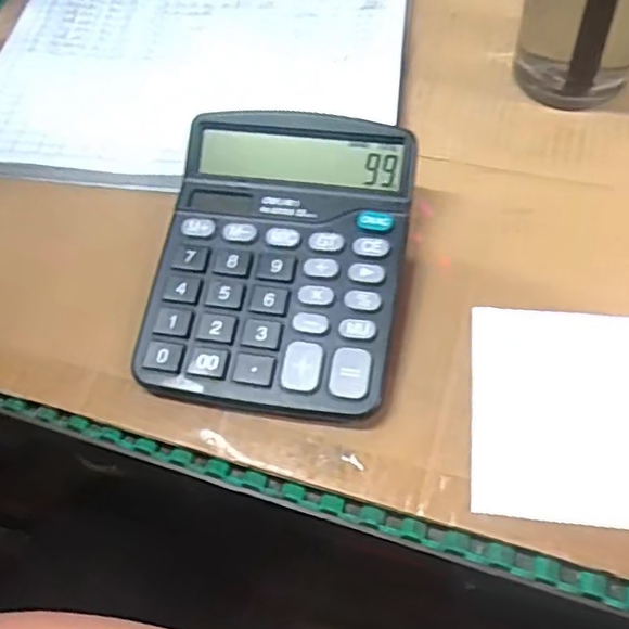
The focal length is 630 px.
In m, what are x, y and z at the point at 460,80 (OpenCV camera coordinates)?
(0.089, -0.142, 0.386)

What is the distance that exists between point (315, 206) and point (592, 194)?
5.77 inches

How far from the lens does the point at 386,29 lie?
402mm

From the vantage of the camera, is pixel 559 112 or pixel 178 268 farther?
pixel 559 112

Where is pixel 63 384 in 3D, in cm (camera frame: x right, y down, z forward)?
(-11.7, 3.3, 29.6)

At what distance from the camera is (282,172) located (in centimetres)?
31.8

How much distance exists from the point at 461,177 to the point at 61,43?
10.77 inches

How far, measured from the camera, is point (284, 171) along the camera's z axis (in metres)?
0.318

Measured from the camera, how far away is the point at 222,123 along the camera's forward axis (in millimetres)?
321

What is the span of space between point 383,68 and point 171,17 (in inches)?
5.93

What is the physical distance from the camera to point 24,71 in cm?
39.6

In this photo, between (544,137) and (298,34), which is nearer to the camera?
(544,137)

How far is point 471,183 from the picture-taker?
34.4 centimetres

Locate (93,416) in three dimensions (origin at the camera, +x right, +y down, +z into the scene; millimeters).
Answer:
(-101, 47, 291)

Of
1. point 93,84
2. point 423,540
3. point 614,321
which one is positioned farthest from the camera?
point 93,84

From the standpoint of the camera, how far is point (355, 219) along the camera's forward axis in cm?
30.3

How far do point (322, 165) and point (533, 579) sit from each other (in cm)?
20.7

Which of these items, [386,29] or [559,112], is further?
[386,29]

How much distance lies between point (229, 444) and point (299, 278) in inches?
3.22

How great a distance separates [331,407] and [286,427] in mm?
26

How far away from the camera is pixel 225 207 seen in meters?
0.316

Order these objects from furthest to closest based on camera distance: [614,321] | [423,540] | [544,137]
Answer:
[544,137]
[614,321]
[423,540]

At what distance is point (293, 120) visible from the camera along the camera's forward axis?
0.314 meters
